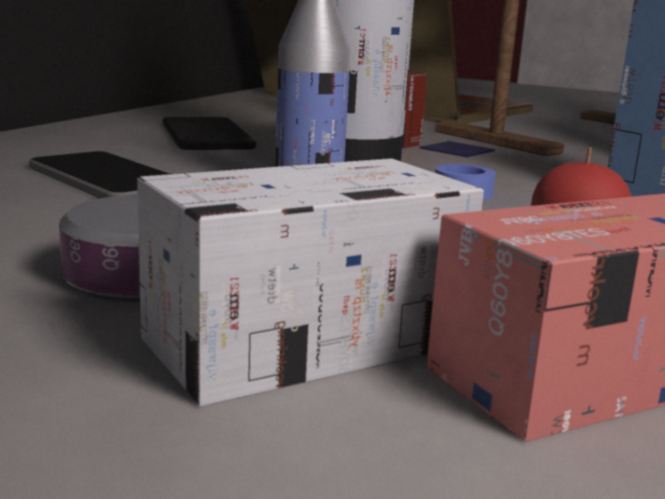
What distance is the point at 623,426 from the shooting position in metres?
0.30

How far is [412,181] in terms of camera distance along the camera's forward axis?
34.2 centimetres

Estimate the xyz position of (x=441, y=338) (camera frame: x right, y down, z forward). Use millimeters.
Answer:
(44, 36, 322)

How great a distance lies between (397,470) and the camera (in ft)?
0.86

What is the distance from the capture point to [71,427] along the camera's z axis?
10.86 inches

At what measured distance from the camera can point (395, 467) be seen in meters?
0.26

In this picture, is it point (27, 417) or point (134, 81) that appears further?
point (134, 81)

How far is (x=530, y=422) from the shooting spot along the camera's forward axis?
279 mm

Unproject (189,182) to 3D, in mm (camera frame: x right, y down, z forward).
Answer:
(-58, -27, 320)

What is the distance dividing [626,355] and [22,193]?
44.4 cm

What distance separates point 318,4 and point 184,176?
27.4 centimetres

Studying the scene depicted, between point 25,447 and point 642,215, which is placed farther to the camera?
point 642,215

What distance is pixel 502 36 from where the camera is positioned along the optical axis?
85.2cm

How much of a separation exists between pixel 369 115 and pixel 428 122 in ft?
1.31

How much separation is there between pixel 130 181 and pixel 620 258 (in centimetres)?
40.7

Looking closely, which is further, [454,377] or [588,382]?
[454,377]

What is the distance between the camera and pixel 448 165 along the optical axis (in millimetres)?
658
